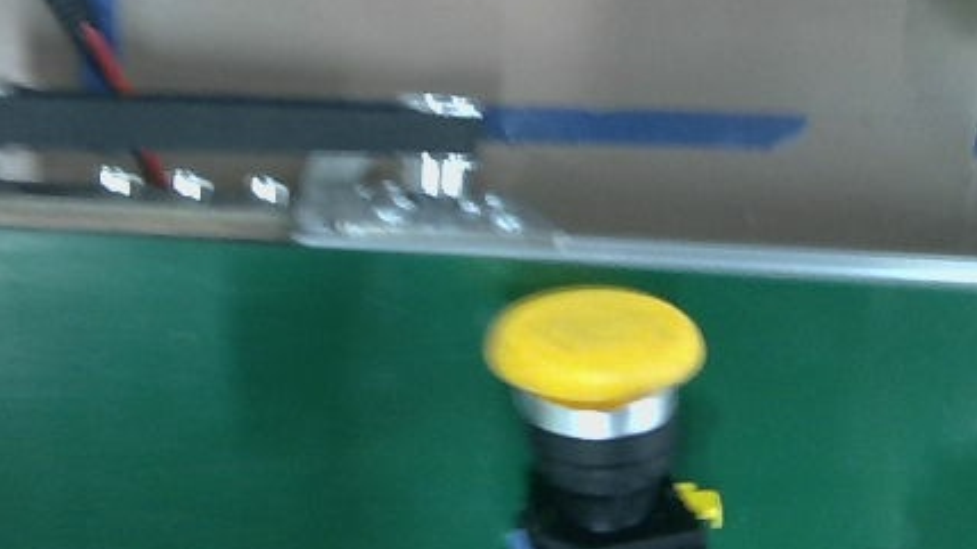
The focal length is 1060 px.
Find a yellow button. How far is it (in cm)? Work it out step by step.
Location: (577, 347)
Edges: (486, 348), (704, 348)
Size in the image = 704 - 486 = 218 px
True size ≈ 4.5 cm
Distance = focal length * true size / size in the image = 1060 * 4.5 / 218 = 21.9 cm
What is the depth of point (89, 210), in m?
0.20
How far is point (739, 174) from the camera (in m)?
0.29
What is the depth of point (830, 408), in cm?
22.7
